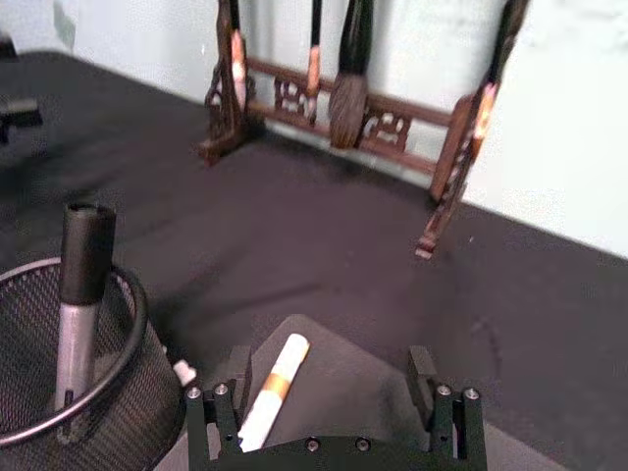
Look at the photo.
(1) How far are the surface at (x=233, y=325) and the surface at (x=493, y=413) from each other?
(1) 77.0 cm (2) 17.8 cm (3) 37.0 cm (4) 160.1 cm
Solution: 2
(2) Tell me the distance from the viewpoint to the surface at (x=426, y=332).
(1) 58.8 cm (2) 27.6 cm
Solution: 2
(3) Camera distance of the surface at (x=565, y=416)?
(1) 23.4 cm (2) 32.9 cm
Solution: 1
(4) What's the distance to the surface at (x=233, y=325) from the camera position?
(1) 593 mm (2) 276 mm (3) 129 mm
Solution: 2
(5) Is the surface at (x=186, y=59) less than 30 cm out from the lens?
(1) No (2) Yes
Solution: 1
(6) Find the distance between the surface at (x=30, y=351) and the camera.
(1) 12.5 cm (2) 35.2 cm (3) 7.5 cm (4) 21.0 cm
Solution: 4
